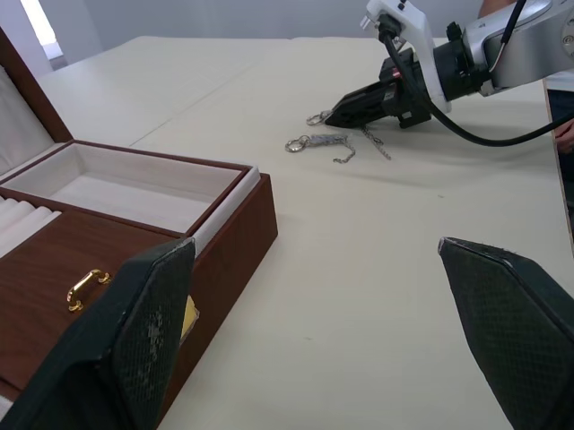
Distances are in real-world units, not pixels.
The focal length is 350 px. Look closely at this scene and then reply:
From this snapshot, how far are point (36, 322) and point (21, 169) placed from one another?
0.154 m

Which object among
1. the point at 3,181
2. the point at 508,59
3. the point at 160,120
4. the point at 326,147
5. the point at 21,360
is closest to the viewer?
the point at 21,360

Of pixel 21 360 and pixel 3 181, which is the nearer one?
pixel 21 360

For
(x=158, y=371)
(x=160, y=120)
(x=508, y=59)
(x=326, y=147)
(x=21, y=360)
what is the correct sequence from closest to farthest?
(x=158, y=371) → (x=21, y=360) → (x=508, y=59) → (x=326, y=147) → (x=160, y=120)

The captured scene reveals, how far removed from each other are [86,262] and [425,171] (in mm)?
249

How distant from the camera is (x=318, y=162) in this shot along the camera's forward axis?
319 mm

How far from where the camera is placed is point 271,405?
0.526 feet

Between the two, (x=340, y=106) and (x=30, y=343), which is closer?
(x=30, y=343)

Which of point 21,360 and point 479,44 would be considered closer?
point 21,360

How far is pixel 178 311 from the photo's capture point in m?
0.086

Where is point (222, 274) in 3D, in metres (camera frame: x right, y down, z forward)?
(-0.035, 0.032, 0.188)

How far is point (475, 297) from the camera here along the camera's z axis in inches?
3.25

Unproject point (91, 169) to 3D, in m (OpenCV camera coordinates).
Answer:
(-0.158, -0.036, 0.279)

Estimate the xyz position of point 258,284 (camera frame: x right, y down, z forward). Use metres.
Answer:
(-0.018, 0.043, 0.218)

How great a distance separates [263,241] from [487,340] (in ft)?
0.533

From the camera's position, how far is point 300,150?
0.339 metres

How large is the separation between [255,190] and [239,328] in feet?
0.258

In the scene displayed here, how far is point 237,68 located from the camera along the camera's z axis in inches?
22.26

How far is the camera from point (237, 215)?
0.630 feet

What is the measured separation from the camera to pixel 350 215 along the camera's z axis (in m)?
0.258

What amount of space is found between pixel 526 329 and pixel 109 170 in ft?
0.920

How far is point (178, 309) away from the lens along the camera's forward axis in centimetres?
8.5

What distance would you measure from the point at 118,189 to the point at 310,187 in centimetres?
15.0
